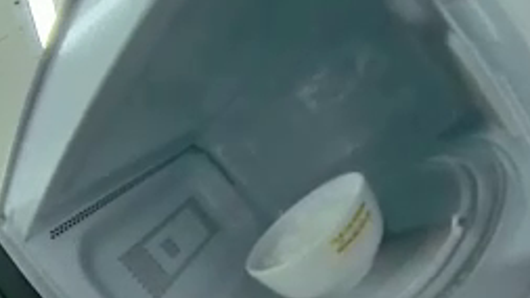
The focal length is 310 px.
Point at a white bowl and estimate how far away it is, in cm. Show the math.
Position in the image: (319, 248)
Endpoints: (271, 287), (376, 203)
Size in the image = √((376 - 271)² + (287 - 203)²) = 134 px
Real size ≈ 7.9 cm
Distance = focal length · real size / size in the image = 310 · 7.9 / 134 = 18.3 cm
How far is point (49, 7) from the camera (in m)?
2.150
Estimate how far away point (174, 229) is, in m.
0.340
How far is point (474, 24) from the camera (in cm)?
8.6
